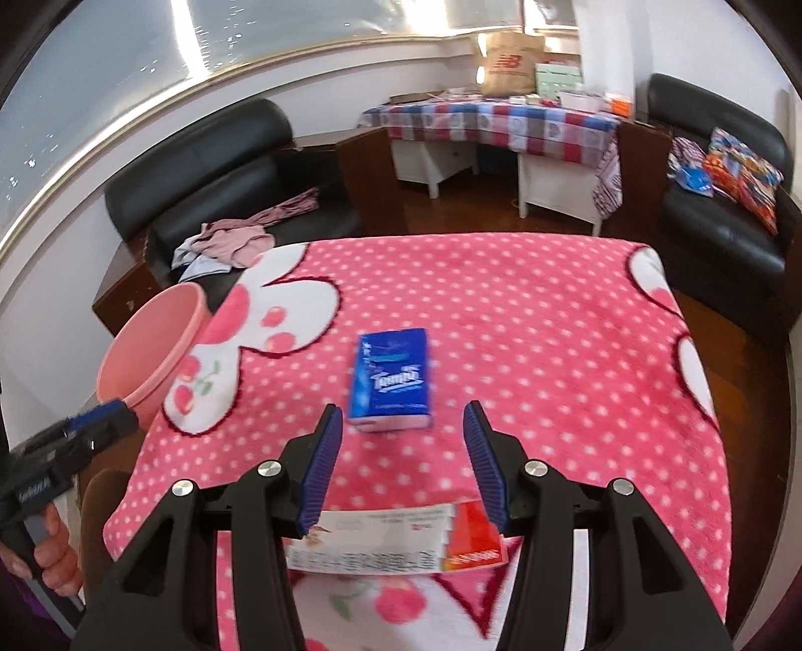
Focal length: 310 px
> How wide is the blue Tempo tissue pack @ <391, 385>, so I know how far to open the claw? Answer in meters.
Around 0.052 meters.
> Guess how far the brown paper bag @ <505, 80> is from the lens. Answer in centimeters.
Around 107.4 centimeters.
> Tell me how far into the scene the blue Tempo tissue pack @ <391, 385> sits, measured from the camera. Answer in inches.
Around 8.1 inches.
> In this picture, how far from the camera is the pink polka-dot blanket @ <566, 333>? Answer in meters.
Around 0.236 meters.
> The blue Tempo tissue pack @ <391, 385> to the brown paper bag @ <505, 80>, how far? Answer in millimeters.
Around 1608 millimeters.
